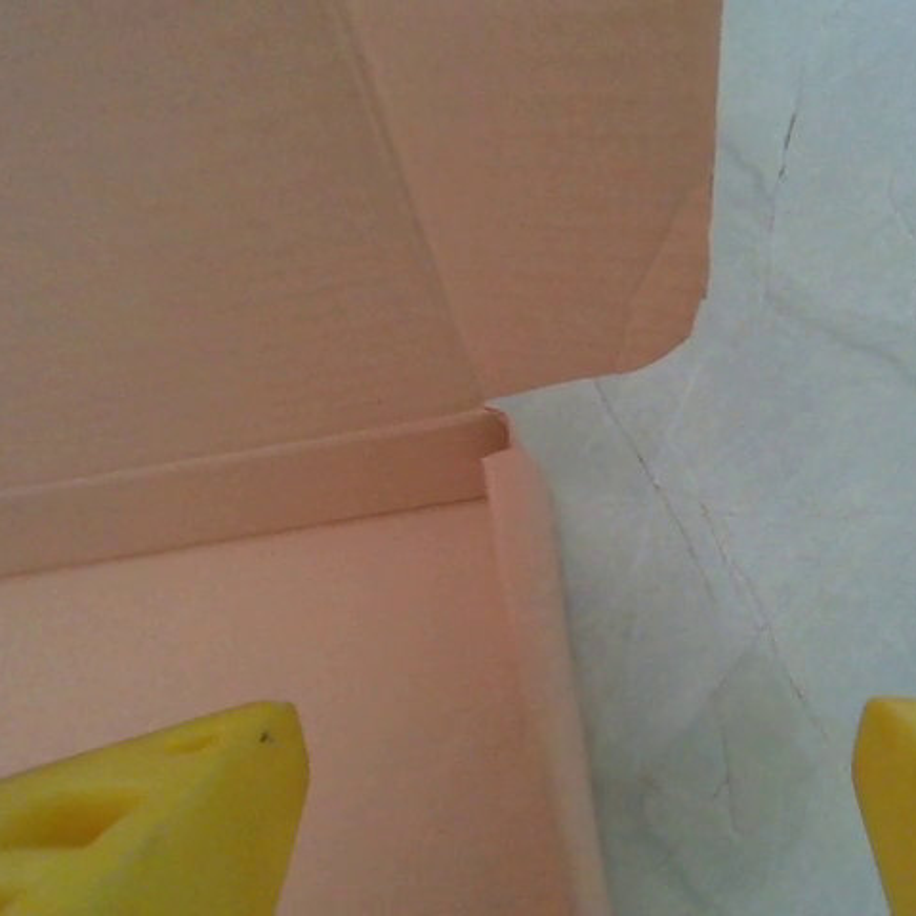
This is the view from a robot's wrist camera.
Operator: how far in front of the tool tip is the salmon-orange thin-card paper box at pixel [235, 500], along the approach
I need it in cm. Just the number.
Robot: 6.5
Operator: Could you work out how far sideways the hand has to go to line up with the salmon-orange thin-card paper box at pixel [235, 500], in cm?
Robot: left: 6.9
